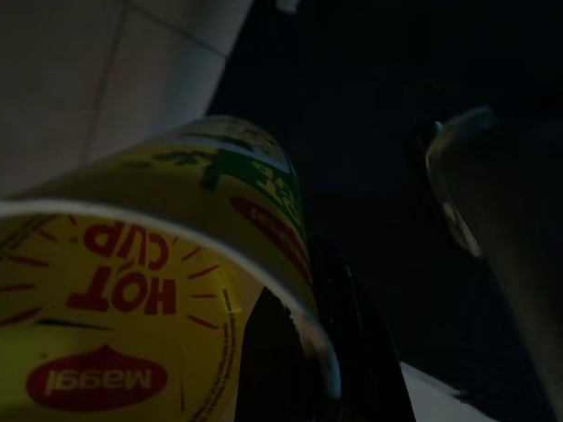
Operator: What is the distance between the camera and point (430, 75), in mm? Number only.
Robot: 493
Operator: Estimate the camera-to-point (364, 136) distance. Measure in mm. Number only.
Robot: 528
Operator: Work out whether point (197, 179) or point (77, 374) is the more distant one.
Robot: point (77, 374)
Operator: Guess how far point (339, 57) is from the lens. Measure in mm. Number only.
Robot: 501
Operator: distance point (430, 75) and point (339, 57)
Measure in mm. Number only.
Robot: 124
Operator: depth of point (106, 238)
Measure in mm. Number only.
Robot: 110
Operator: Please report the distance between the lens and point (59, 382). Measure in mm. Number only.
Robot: 93
